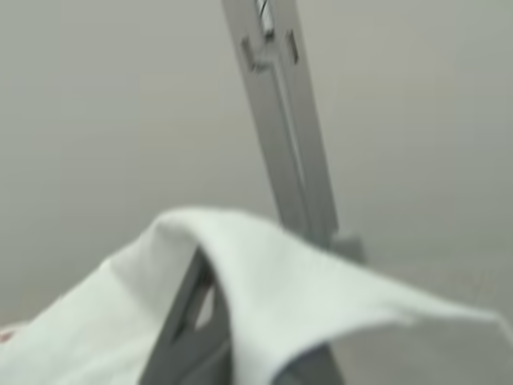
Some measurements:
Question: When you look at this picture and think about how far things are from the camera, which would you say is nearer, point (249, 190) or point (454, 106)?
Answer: Of point (454, 106) and point (249, 190), the one nearer the lens is point (454, 106).

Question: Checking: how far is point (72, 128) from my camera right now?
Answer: The distance from the camera to point (72, 128) comes out to 0.805 m.

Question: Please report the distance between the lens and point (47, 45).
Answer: The z-distance from the camera to point (47, 45) is 0.756 m.

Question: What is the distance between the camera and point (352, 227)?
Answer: Point (352, 227) is at a depth of 0.783 m.

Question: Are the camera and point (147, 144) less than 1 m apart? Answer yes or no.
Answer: yes

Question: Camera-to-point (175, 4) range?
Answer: The camera is separated from point (175, 4) by 0.698 m.

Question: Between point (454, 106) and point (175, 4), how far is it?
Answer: Measured point to point, point (175, 4) and point (454, 106) are 0.331 m apart.

